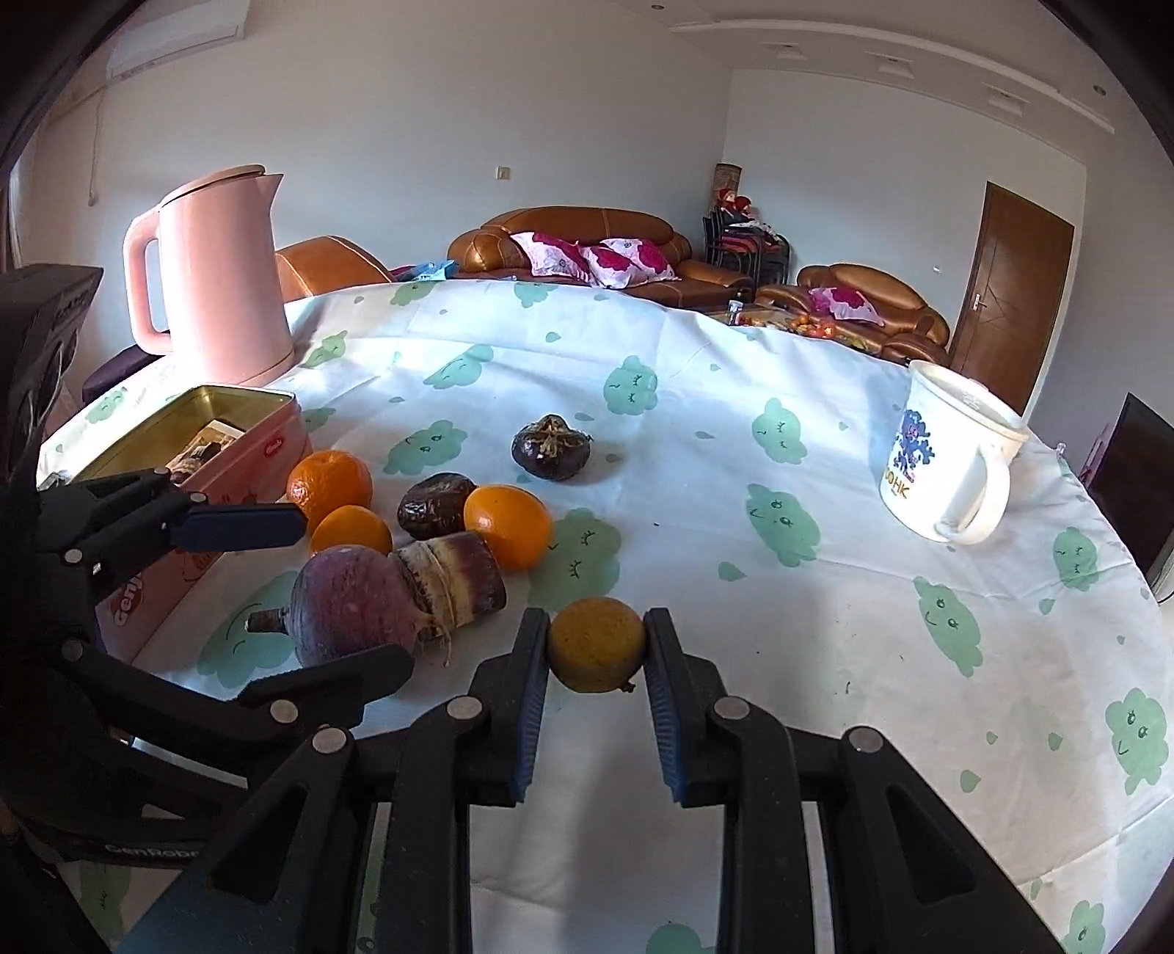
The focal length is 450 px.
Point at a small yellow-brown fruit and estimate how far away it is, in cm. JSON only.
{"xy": [596, 637], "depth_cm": 10.3}
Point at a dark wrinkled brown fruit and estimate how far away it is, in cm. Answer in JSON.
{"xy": [430, 511], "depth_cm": 19.2}
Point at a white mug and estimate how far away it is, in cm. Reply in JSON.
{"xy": [947, 472], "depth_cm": 21.2}
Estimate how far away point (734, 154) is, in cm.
332.8
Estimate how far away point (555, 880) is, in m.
0.099
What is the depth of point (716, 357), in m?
0.346
